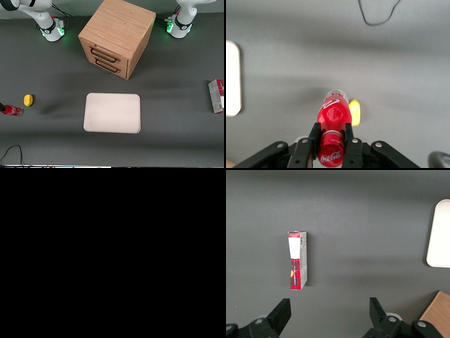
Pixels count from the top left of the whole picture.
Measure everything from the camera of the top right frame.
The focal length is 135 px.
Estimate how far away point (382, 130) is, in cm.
51.4
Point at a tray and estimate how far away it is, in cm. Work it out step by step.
Pixel: (232, 84)
Edge pixels: (233, 43), (233, 115)
Apparent size = 115 - 43 = 72 px
True size: about 26.7 cm
Distance = focal length * true size / apparent size = 135 * 26.7 / 72 = 50.1 cm
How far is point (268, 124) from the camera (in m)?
0.514
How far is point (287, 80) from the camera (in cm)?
48.0
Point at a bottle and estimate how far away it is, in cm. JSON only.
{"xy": [332, 112], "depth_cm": 16.9}
